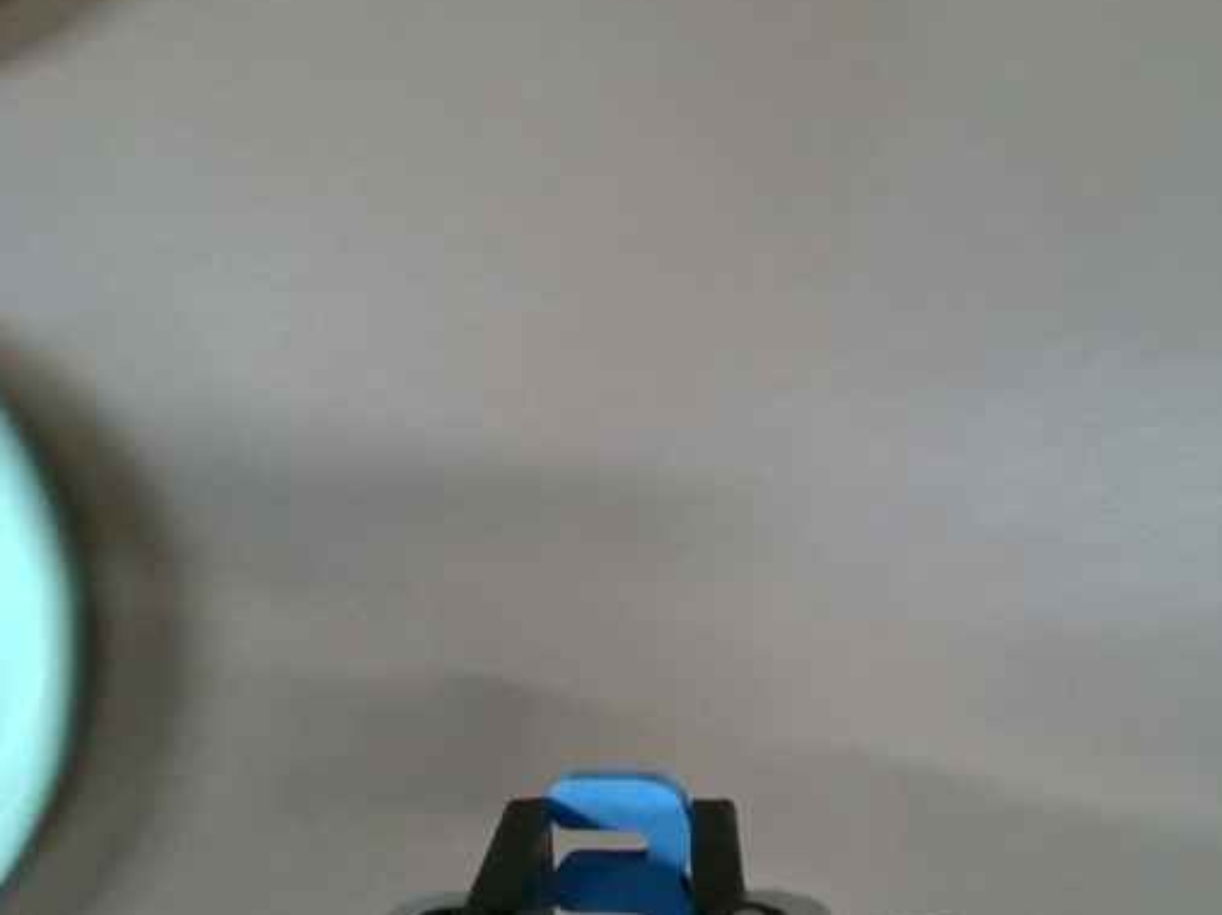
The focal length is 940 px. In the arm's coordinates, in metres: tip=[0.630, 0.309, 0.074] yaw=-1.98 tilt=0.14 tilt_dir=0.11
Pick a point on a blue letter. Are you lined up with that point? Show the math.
Blue letter: pixel (621, 889)
Spot straight below the gripper: (619, 848)
Error right in the picture ≈ 0.003 m
Error up in the picture ≈ -0.001 m
Picture right, in the arm's axes = (cos(yaw), sin(yaw)) = (cos(-1.98), sin(-1.98)) = (-0.398, -0.917)
Picture up, in the arm's axes = (-sin(yaw), cos(yaw)) = (0.917, -0.398)
Move = error right · picture right + error up · picture up = 0.003 · (-0.398, -0.917) + (-0.001) · (0.917, -0.398) = (-0.002, -0.002) m
New position = tip + move = (0.630, 0.309) + (-0.002, -0.002) = (0.628, 0.307) m
Length of the move = √((-0.002)² + (-0.002)²) = 0.003 m
Lined up (within 0.02 m)? 0.003 < 0.02, so yes
